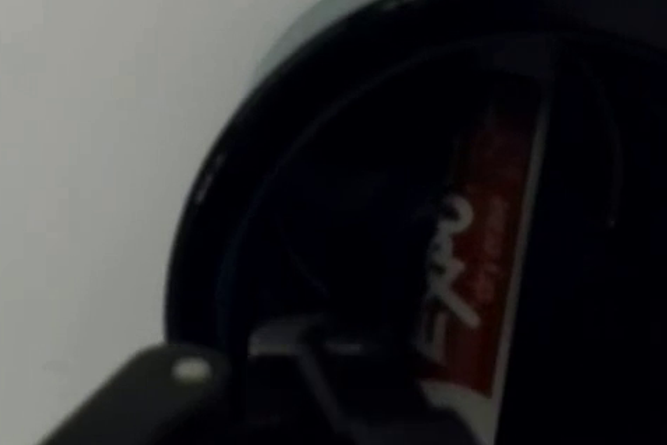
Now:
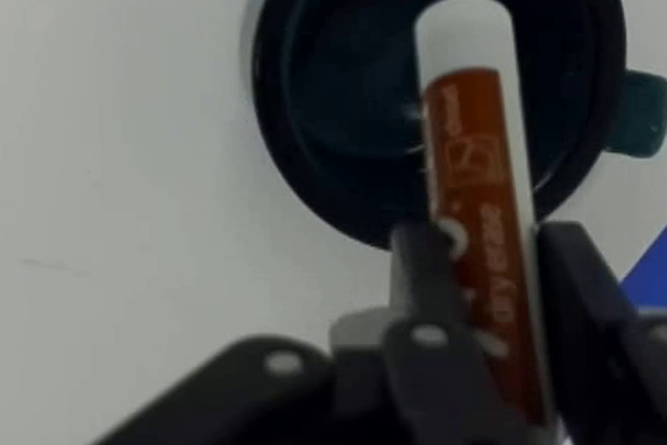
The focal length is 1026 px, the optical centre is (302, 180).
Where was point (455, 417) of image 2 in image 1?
on the gripper
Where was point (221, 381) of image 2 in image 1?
on the gripper
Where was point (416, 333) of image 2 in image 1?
on the gripper
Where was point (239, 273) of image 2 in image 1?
out of view
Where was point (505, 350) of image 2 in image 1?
on the gripper
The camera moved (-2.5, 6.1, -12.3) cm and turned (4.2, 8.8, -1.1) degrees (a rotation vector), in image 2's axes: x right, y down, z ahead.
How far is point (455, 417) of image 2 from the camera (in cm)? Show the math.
Match in image 1: it moves with the camera, so can't triangulate
Depth: about 10.3 cm
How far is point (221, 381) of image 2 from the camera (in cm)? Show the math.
Match in image 1: it moves with the camera, so can't triangulate
Depth: about 11.6 cm
